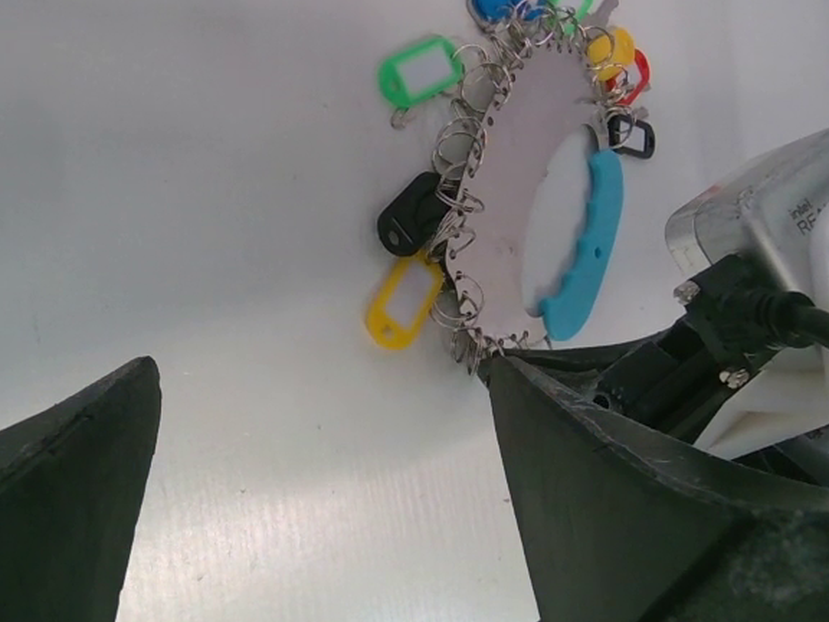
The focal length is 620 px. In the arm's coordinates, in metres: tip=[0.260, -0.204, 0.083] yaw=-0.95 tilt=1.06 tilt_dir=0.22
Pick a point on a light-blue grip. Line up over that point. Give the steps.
Light-blue grip: at (563, 308)
Going straight down, the gripper lands at: (202, 360)
Gap right in the image ~ 0.194 m
Gap up in the image ~ 0.021 m
Image right, in the arm's axes = (cos(yaw), sin(yaw)) = (cos(-0.95), sin(-0.95)) = (0.582, -0.813)
Image up, in the arm's axes = (-sin(yaw), cos(yaw)) = (0.813, 0.582)
Move = gap right * image right + gap up * image up = 0.194 * (0.582, -0.813) + 0.021 * (0.813, 0.582) = (0.130, -0.145) m
Target = tip + move = (0.260, -0.204) + (0.130, -0.145) = (0.390, -0.349) m
Distance to move = sqrt(0.130**2 + (-0.145)**2) = 0.195 m
Lined up before moving (within 0.02 m)? 0.195 >= 0.02, so no
